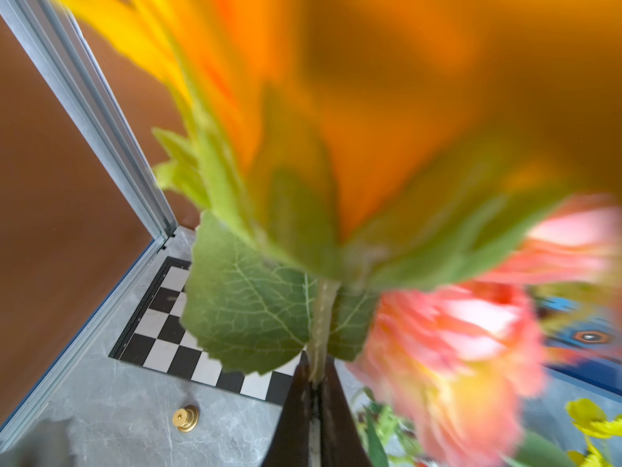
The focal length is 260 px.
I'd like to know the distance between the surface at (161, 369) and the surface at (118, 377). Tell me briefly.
Somewhere around 83 mm.
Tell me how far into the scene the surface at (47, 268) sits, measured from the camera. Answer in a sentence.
It's roughly 382 mm from the lens.
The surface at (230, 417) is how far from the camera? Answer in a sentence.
It's roughly 383 mm from the lens.
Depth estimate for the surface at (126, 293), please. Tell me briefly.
About 474 mm from the camera.
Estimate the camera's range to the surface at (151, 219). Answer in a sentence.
The surface at (151, 219) sits about 521 mm away.
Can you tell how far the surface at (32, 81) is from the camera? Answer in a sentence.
It's about 303 mm away.
